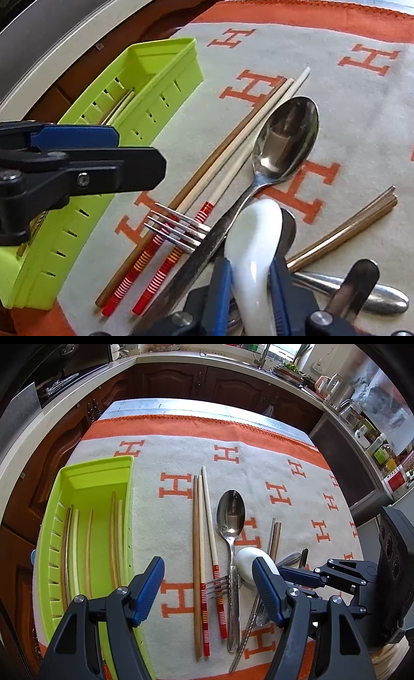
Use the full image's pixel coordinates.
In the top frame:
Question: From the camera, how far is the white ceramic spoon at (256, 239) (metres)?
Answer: 0.125 m

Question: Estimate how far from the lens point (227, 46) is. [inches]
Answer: 12.2 in

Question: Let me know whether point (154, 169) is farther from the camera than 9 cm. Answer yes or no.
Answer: yes

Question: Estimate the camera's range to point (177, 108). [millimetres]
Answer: 269 mm

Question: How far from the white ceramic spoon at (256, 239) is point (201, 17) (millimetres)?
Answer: 401 mm

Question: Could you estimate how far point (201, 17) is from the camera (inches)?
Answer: 16.1 in

